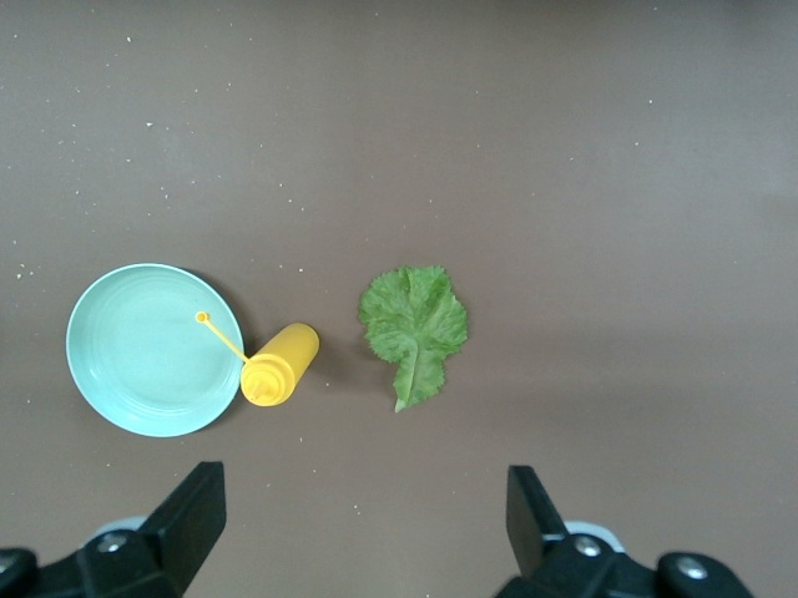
Input: In terms of the image's left and right, which way does the yellow squeeze bottle go to reach the leaf?
Output: right
Input: Seen in the photo, is the mint-green plate at (147, 366) positioned left or right of the leaf?
Output: left
Input: Would you say the leaf is wider than 3 inches? (yes/no)
Output: Yes.
